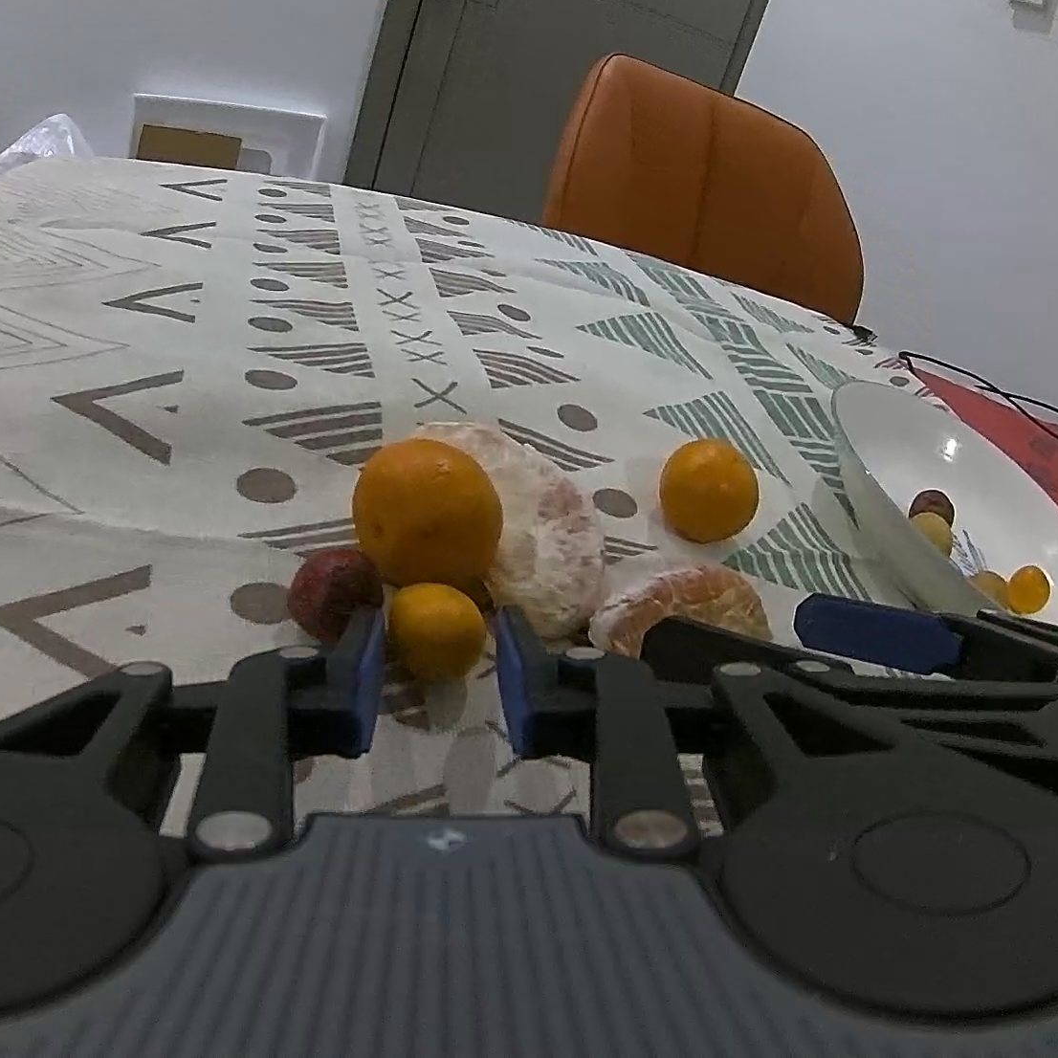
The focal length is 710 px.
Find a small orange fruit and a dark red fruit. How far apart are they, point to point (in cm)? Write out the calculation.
Small orange fruit: at (437, 630), depth ≈ 16.9 cm
Dark red fruit: at (334, 592), depth ≈ 16.8 cm
Difference across the image ≈ 2.7 cm
Depth difference = 16.9 − 16.8 = 0.1 cm
Total distance = √(difference across the image² + depth difference²) = √(2.7² + 0.1²) = 2.7 cm
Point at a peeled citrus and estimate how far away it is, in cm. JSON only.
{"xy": [549, 542], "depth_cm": 21.0}
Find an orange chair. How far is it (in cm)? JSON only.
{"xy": [705, 184], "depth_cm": 78.6}
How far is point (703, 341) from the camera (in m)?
0.415
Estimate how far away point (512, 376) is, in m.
0.297
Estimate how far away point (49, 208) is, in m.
0.349
